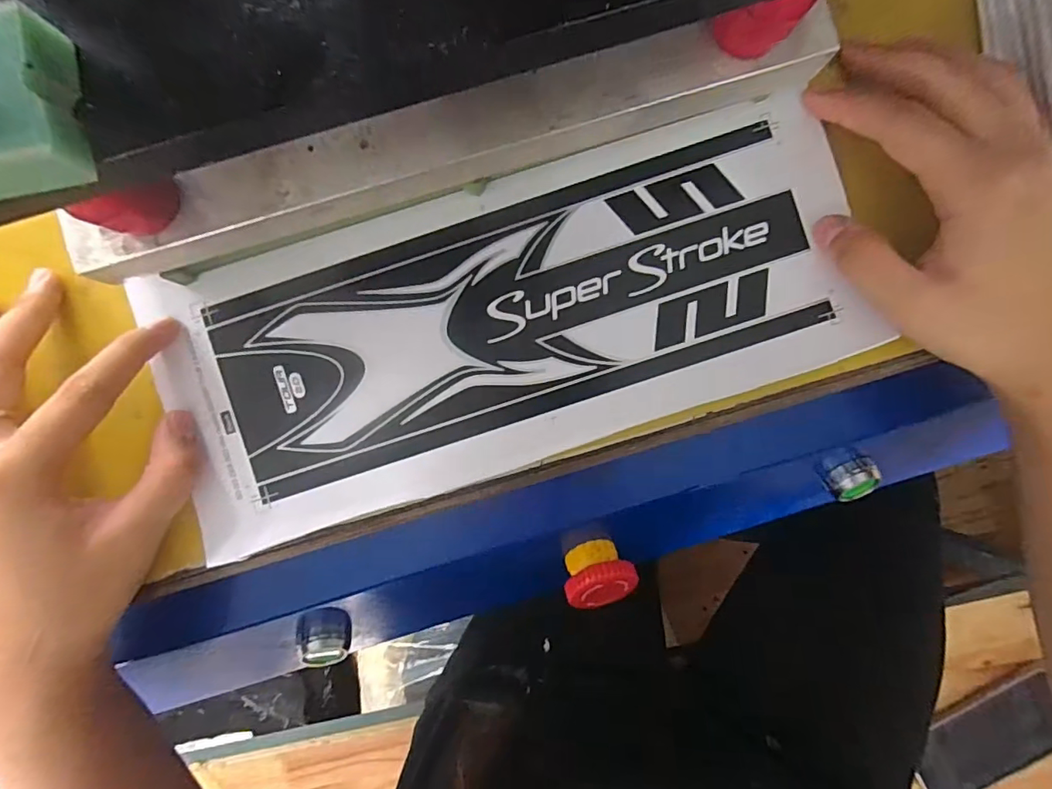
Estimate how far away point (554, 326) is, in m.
0.227
